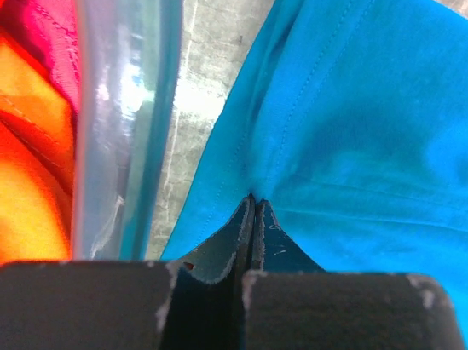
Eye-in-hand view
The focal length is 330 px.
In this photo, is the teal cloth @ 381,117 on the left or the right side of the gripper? right
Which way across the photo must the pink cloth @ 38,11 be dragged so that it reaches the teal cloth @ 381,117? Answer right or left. right
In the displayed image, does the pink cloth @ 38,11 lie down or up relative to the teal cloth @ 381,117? up
